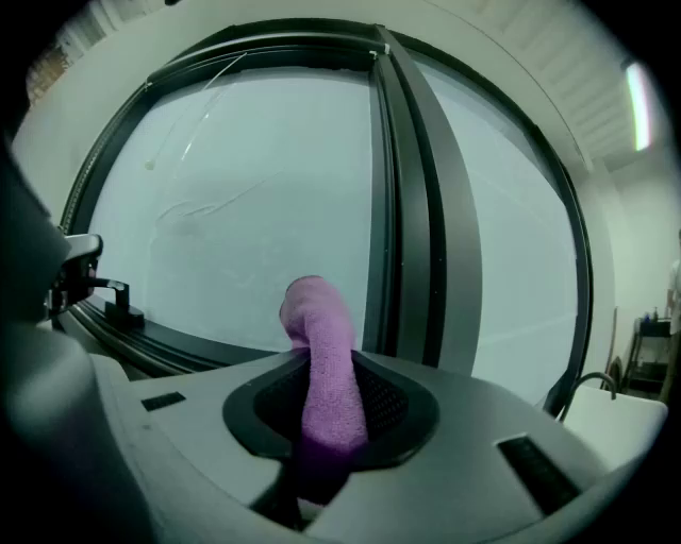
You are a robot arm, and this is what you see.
Give me the depth of the purple cloth at [322, 368]. In centimetres, please.
=> 8.3 cm
Quick one: depth of point [216, 228], in centimetres?
=> 19.5 cm
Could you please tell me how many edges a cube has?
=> Twelve edges
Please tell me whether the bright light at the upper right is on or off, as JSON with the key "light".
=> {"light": "on"}
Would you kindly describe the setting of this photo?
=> It is an indoor space in front of large, dark-framed glass panels.
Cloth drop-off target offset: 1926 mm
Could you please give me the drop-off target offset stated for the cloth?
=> 1926 mm
How far into the scene is point [276, 145], counting from the camera, in centimetres?
=> 21.5 cm
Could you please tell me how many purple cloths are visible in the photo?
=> There is one purple cloth.
Estimate the camera's range to point [260, 374]. In centimetres, please.
=> 6.2 cm
